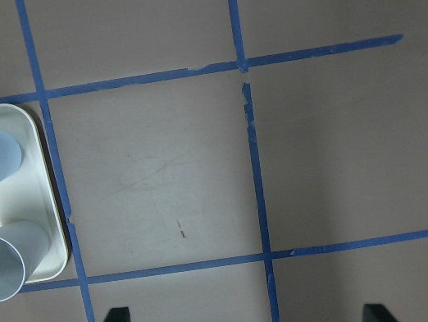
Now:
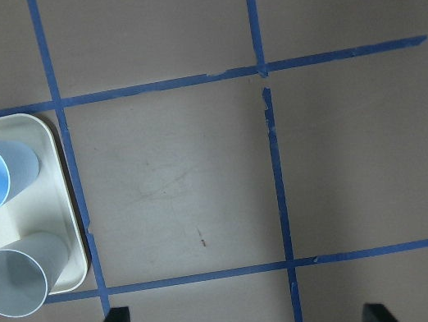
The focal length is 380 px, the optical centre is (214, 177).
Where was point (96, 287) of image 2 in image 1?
[76, 276]
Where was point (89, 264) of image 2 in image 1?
[70, 253]
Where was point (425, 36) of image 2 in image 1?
[401, 35]
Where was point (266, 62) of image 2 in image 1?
[246, 57]
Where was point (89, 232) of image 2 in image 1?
[70, 221]
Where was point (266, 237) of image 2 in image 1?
[245, 230]
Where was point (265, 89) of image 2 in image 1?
[245, 84]
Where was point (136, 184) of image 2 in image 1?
[117, 175]
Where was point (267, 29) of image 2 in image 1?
[247, 26]
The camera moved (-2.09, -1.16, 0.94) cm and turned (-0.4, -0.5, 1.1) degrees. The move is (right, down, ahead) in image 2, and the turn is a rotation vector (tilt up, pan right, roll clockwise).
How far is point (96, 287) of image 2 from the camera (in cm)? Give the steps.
Same point in image 1: (76, 276)
Lens distortion: small
With the camera's turn undone = (76, 276) rotated by (0.4, 0.5, -1.1) degrees = (82, 275)
Shift in x = 82 − 96 = -14 px
Pixels from centre = 82 − 214 = -132 px
Depth = (focal length × move right − pixels from centre × move ahead) ÷ shift = (380 × (-2.09) − (-132) × 0.94) ÷ (-14) = (-794.2 − (-124.08)) ÷ (-14) = -670.12 ÷ (-14) = 47.9 cm
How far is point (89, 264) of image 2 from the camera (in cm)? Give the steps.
Same point in image 1: (70, 253)
Lens distortion: small
With the camera's turn undone = (70, 253) rotated by (0.4, 0.5, -1.1) degrees = (75, 253)
Shift in x = 75 − 89 = -14 px
Pixels from centre = 75 − 214 = -139 px
Depth = (focal length × move right − pixels from centre × move ahead) ÷ shift = (380 × (-2.09) − (-139) × 0.94) ÷ (-14) = (-794.2 − (-130.66)) ÷ (-14) = -663.54 ÷ (-14) = 47.4 cm
